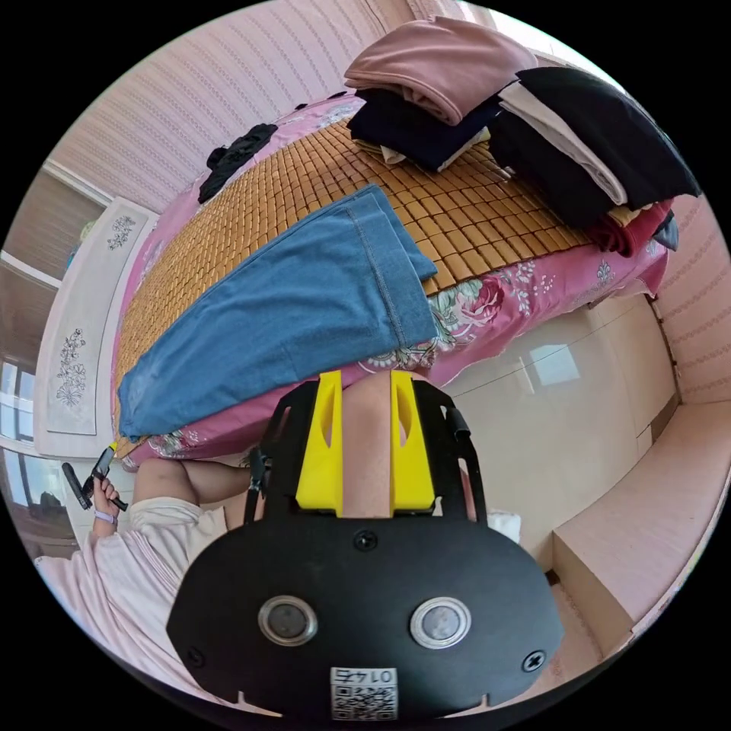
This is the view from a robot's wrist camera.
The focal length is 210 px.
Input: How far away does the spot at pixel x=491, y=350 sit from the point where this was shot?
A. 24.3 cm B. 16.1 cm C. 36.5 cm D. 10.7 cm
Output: C. 36.5 cm
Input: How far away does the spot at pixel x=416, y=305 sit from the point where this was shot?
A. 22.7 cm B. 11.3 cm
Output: A. 22.7 cm
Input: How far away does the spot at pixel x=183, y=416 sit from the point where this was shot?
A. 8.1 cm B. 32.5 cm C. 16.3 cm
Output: B. 32.5 cm
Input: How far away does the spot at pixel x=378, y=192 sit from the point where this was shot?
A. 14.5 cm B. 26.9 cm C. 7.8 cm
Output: B. 26.9 cm
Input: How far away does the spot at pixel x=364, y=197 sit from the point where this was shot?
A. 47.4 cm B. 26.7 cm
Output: B. 26.7 cm
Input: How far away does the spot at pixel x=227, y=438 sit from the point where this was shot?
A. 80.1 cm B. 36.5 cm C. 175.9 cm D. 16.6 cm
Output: B. 36.5 cm
